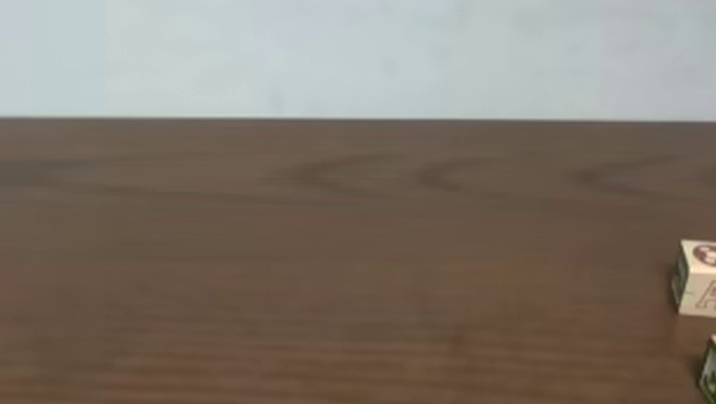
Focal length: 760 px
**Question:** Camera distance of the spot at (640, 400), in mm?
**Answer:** 337 mm

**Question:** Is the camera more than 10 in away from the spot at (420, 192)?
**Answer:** yes

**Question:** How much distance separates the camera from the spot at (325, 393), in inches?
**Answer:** 13.7 in

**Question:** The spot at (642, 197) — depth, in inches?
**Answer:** 19.7 in

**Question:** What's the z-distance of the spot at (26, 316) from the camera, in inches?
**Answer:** 15.8 in

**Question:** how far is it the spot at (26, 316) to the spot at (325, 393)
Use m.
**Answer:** 0.168 m

